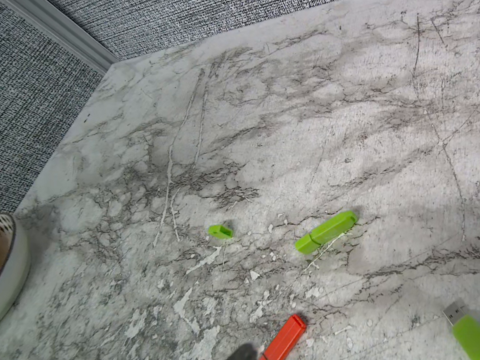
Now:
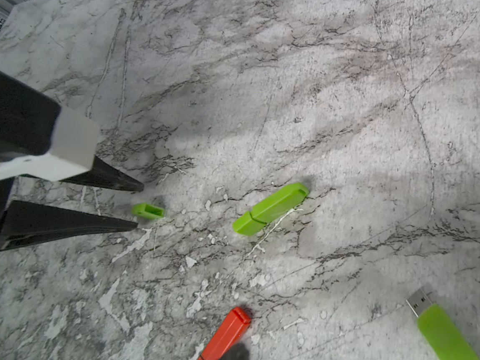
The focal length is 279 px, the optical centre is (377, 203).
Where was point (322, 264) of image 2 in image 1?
[368, 280]
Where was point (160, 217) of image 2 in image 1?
[229, 237]
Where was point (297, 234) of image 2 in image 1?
[347, 254]
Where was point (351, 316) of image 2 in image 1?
[394, 325]
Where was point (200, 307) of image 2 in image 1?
[261, 314]
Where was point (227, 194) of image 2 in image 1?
[287, 220]
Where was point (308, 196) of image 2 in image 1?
[357, 222]
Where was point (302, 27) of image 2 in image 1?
[352, 86]
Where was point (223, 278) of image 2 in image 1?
[282, 289]
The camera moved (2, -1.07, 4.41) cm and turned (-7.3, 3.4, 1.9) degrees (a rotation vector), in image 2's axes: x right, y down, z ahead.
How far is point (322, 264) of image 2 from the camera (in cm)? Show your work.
Same point in image 1: (368, 280)
Lens distortion: small, but non-square pixels can throw off triangulation
Depth ~ 21.0 cm
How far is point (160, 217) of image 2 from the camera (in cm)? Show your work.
Same point in image 1: (229, 237)
Lens distortion: small
Without the rotation = (229, 237) rotated by (7.3, -3.4, -1.9) degrees = (209, 207)
Parallax in x = 209 - 160 = 49 px
Pixels from centre = 209 - 377 = -168 px
Depth = (focal length * move right - pixels from centre * move ahead) / parallax = (279 * 2 - (-168) * 4.41) / 49 = (558 - (-740.88)) / 49 = 1298.88 / 49 = 26.5 cm
